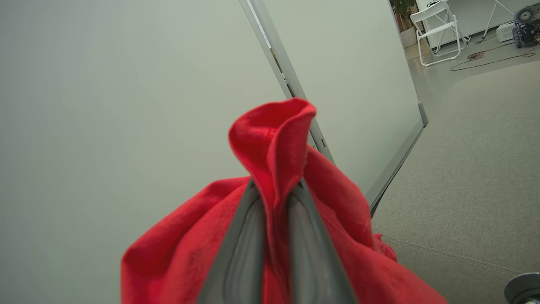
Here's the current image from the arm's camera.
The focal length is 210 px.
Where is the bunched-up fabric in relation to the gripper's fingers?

The fabric is pinched between the gripper's two fingers.

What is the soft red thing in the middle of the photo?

A piece of red cloth

Camera-to-white folding chair at column 439, row 30 range? Use centimetres. Leave out the unit.

297.1

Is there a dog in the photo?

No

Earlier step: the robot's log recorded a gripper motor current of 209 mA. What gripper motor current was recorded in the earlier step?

209 mA

From the camera's point of view, which is nearer: the spot at column 394, row 160 or the spot at column 465, row 269?

spot at column 465, row 269

camera-to-spot at column 438, row 64 minus camera-to-spot at column 260, row 77? Use centimetres. Leave out the unit.

220.6

